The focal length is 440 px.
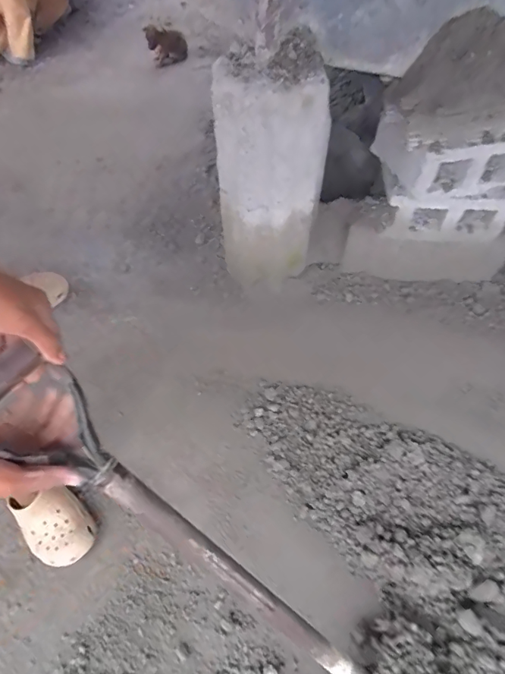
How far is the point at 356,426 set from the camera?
1001 mm

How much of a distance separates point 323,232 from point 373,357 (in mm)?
354

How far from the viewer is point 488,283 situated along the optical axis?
4.063ft

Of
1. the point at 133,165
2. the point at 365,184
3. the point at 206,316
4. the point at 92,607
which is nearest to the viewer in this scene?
the point at 92,607

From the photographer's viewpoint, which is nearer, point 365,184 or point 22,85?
point 365,184

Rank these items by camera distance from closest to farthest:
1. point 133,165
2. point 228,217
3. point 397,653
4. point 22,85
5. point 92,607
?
point 397,653
point 92,607
point 228,217
point 133,165
point 22,85

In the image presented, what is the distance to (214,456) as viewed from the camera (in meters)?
0.978

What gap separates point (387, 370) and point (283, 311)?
1.038ft

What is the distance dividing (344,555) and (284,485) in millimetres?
174

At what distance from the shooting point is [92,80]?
206.5cm

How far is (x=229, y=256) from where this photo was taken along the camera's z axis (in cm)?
119.9

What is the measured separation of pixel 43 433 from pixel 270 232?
69.8cm

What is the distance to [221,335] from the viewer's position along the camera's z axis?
1158 millimetres

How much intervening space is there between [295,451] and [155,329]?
0.487 m

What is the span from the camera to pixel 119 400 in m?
1.034

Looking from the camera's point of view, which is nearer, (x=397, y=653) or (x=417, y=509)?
(x=397, y=653)

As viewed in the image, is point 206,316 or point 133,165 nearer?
point 206,316

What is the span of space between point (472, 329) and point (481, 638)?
709 mm

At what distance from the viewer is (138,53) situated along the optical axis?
210.2cm

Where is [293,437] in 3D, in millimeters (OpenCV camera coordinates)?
(92, 224, 989)

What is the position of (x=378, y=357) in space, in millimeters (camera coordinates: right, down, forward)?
(336, 56, 1181)

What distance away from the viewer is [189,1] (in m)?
2.208

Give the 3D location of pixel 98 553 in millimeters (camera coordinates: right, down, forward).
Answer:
(-304, 427, 875)
